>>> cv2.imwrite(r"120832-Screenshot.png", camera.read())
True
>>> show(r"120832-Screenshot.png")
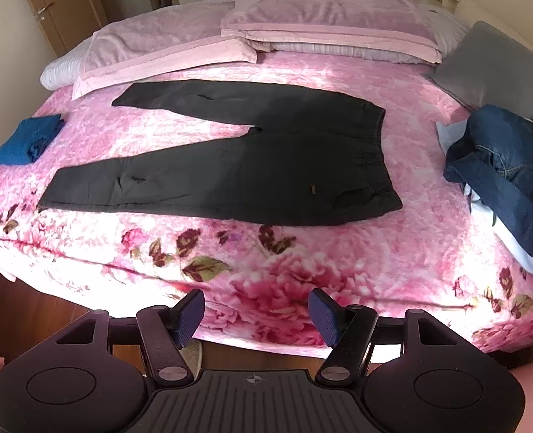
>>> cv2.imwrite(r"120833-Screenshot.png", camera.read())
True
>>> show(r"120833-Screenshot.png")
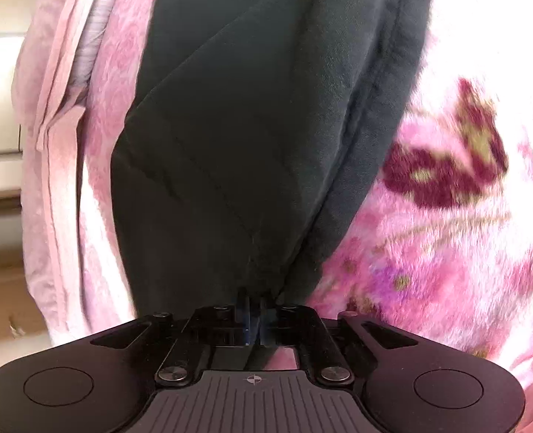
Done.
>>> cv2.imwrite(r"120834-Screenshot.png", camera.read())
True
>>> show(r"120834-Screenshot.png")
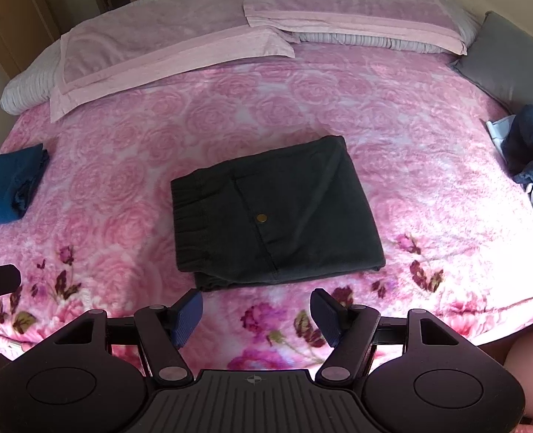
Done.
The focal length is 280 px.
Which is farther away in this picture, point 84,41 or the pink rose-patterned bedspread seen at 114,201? point 84,41
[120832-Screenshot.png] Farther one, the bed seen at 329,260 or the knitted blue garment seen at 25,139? knitted blue garment
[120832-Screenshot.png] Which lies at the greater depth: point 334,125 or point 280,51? point 280,51
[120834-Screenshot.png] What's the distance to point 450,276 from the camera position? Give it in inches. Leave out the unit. 14.7
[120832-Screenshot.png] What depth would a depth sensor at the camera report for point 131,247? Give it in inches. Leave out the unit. 18.5
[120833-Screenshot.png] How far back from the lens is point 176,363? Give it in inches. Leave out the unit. 2.3
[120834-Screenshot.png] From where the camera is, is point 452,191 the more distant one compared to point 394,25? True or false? false
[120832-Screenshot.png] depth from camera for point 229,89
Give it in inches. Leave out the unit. 29.5
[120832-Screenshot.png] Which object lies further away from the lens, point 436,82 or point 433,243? point 436,82
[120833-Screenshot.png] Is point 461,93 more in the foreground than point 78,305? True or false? true
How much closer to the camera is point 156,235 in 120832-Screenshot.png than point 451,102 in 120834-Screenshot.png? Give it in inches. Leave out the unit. 5.2
